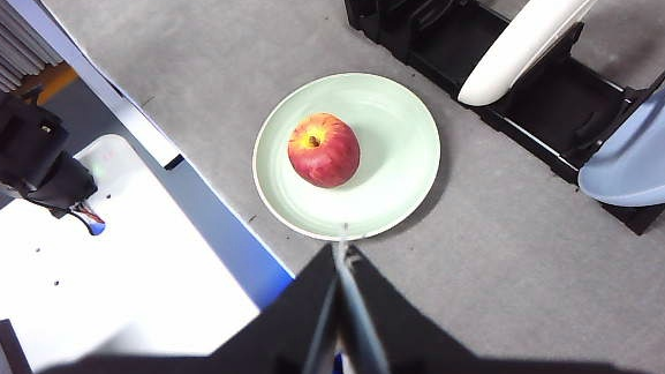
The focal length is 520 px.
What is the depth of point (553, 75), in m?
0.57
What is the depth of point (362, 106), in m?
0.59
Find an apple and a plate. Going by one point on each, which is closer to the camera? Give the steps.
Apple: pixel (324, 150), depth ≈ 50.5 cm
Plate: pixel (395, 158), depth ≈ 55.6 cm
Comparison: 50.5 < 55.6
Answer: apple
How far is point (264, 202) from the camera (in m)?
0.56
